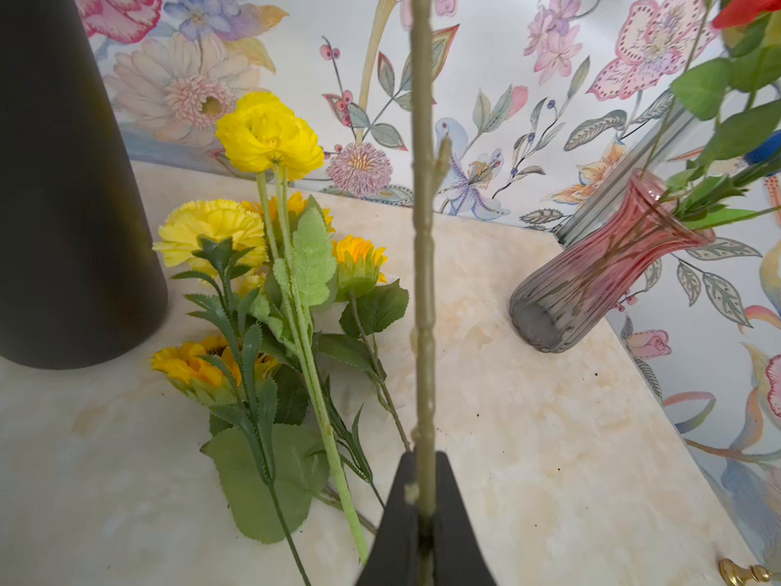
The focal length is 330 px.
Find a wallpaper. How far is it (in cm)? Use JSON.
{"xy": [552, 76], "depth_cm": 43.4}
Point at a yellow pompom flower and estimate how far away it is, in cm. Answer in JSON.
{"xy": [359, 259], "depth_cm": 31.1}
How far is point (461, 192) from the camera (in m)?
0.544
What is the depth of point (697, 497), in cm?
41.0
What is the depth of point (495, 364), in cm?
39.4
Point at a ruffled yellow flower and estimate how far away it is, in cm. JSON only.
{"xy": [262, 133], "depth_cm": 24.3}
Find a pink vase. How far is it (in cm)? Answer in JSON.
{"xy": [565, 298], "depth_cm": 38.9}
